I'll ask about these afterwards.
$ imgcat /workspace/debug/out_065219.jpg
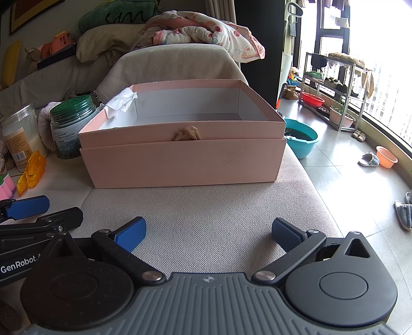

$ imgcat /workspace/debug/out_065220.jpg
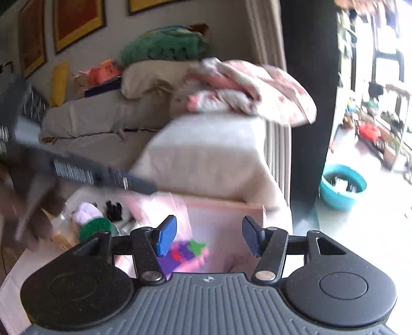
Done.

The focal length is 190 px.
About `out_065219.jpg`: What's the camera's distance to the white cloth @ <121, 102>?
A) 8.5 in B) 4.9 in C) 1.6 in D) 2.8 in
A) 8.5 in

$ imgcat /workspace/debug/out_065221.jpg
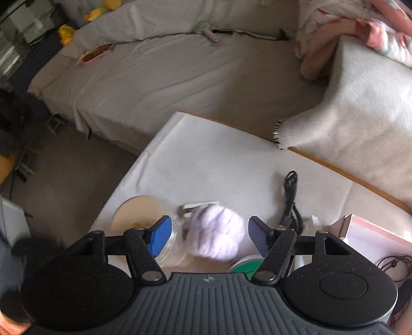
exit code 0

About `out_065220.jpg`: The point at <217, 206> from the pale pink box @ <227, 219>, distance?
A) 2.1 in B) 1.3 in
B) 1.3 in

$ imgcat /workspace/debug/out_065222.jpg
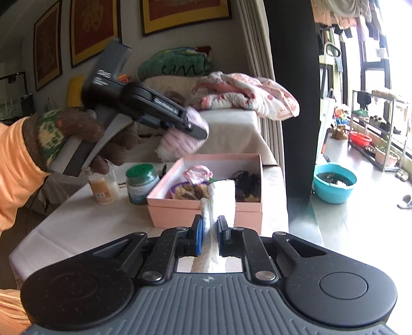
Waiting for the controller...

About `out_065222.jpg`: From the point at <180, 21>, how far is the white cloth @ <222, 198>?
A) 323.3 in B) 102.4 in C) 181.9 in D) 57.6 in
D) 57.6 in

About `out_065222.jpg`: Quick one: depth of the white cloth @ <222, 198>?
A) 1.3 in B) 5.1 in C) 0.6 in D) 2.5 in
B) 5.1 in

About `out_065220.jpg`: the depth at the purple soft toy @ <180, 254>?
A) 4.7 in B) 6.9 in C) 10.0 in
C) 10.0 in

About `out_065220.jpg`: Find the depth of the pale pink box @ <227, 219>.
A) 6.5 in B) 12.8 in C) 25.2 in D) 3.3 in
B) 12.8 in

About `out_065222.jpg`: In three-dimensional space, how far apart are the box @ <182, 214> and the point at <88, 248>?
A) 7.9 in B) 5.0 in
A) 7.9 in

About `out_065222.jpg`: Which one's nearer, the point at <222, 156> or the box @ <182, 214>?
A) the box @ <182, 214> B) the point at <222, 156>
A) the box @ <182, 214>

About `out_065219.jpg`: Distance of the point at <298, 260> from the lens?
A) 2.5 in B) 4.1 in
A) 2.5 in

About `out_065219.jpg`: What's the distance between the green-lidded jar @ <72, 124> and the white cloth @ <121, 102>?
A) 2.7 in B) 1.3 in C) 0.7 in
A) 2.7 in

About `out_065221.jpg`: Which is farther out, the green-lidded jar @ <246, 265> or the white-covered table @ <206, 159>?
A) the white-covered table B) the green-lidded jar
A) the white-covered table

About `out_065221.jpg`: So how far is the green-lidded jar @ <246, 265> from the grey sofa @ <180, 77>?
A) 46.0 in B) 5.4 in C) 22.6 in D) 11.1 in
C) 22.6 in

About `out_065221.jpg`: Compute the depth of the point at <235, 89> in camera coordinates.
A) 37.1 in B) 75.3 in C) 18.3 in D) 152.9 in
C) 18.3 in

